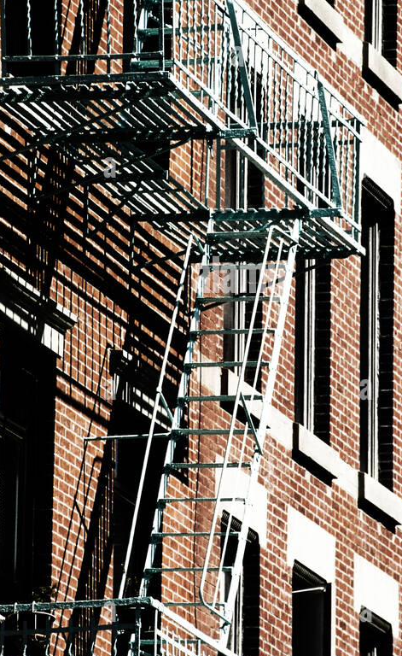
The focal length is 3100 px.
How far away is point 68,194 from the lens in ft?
76.2

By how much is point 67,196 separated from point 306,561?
17.9ft

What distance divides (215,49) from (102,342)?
245cm

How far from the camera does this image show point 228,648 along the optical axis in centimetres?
2352

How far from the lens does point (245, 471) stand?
2611 cm

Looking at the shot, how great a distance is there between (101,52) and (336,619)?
6.47 metres

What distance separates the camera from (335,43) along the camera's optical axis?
28.9m

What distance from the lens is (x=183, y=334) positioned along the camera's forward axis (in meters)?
25.3

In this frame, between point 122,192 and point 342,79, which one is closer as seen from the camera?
point 122,192

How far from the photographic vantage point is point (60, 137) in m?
22.5

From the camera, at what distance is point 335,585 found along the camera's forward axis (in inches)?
1097

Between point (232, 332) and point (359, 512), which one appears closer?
point (232, 332)

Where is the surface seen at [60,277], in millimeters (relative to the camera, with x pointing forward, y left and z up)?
(22982, 1044, 377)

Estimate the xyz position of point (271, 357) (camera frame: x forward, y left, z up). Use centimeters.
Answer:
(2476, -57, -24)

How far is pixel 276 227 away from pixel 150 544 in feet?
8.91

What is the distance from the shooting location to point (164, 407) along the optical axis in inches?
959

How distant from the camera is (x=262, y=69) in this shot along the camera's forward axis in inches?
940

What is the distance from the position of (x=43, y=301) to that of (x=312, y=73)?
3137 millimetres

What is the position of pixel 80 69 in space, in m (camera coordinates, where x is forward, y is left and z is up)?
(23.55, 0.92, 1.96)

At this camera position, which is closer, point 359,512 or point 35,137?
point 35,137

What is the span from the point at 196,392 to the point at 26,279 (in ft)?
11.4
